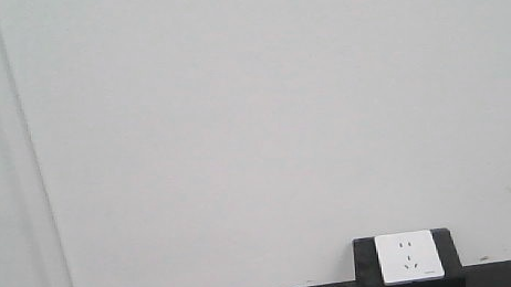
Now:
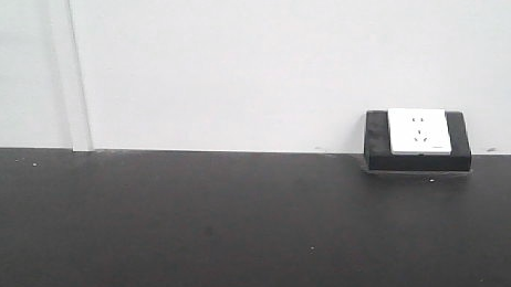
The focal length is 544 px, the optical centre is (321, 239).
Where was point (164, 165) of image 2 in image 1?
out of view
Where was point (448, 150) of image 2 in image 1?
[441, 274]
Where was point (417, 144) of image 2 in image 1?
[409, 271]
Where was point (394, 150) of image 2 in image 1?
[386, 282]
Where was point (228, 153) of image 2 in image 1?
out of view
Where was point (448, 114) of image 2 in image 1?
[434, 232]
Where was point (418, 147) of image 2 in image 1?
[410, 275]
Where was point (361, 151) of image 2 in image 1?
[353, 279]
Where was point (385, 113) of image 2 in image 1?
[371, 240]
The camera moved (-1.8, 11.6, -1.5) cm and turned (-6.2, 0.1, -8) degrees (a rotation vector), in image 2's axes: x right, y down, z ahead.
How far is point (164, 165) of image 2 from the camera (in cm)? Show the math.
In image 1: out of view, so can't triangulate
Estimated depth ≈ 78.3 cm
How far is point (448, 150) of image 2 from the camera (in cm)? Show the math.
In image 1: (441, 274)
Lens distortion: small
Corrected for the turn = (441, 274) rotated by (6.2, -0.1, 8) degrees = (438, 232)
Disparity in y = 232 - 150 = 82 px
Pixels from centre = 232 - 239 = -7 px
Depth = (focal length × move down - pixels from centre × move ahead) / disparity = (544 × 11.6 - (-7) × (-1.5)) / 82 = (6310.4 - 10.5) / 82 = 6299.9 / 82 = 76.8 cm
